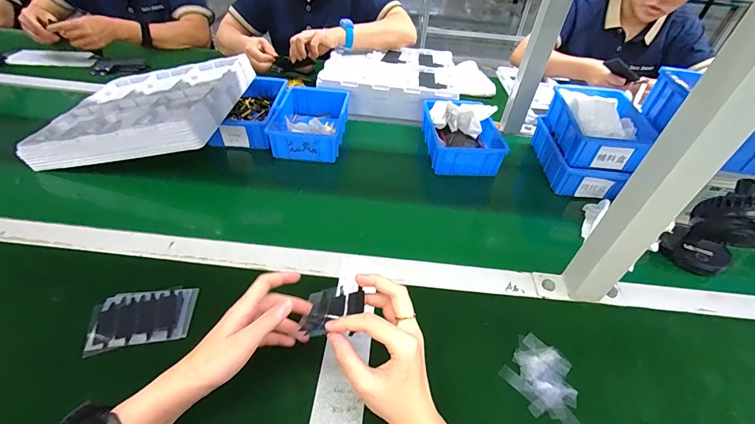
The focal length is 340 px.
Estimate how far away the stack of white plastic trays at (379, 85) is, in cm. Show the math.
Edges: (316, 85), (451, 86)
Physical size ≈ 33.5 cm
Size in pixels = √((451 - 316)² + (86 - 85)²) = 135 px
Depth = focal length × physical size / size in pixels = 340 × 33.5 / 135 = 84.4 cm
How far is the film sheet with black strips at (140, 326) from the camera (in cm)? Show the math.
Edges: (82, 356), (198, 288)
Physical size ≈ 15.6 cm
Size in pixels = √((198 - 82)² + (356 - 288)²) = 134 px
Depth = focal length × physical size / size in pixels = 340 × 15.6 / 134 = 39.6 cm
